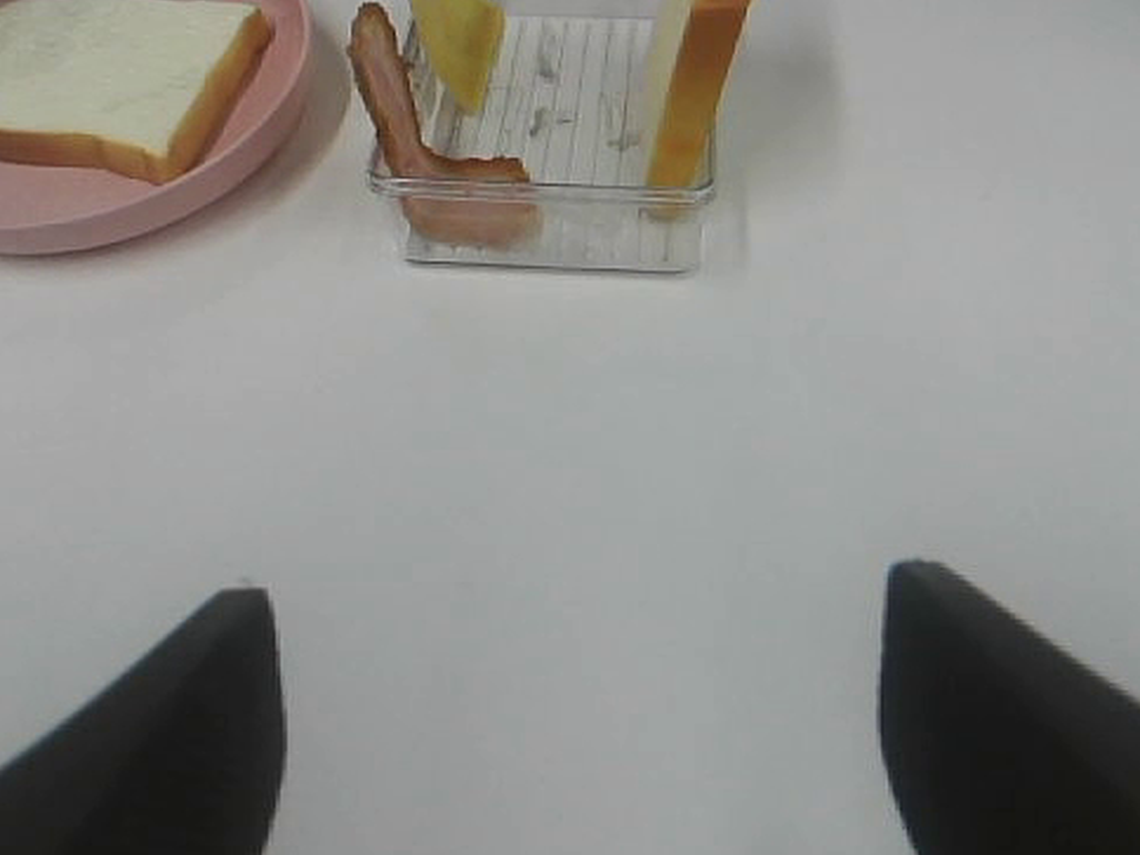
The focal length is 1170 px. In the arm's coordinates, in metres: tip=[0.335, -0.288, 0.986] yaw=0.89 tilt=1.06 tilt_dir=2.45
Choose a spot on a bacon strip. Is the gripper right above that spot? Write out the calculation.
Bacon strip: at (493, 222)
Spot straight below the gripper: below the picture
Gap right in the picture ≈ -0.017 m
Gap up in the picture ≈ 0.281 m
Picture right, in the arm's axes = (cos(yaw), sin(yaw)) = (cos(0.89), sin(0.89)) = (0.629, 0.777)
Picture up, in the arm's axes = (-sin(yaw), cos(yaw)) = (-0.777, 0.629)
Move = gap right × picture right + gap up × picture up = -0.017 × (0.629, 0.777) + 0.281 × (-0.777, 0.629) = (-0.229, 0.164) m
New position = tip + move = (0.335, -0.288) + (-0.229, 0.164) = (0.106, -0.124) m
Length of the move = √((-0.229)² + 0.164²) = 0.282 m
Lined up (within 0.02 m)? 0.282 ≥ 0.02, so no
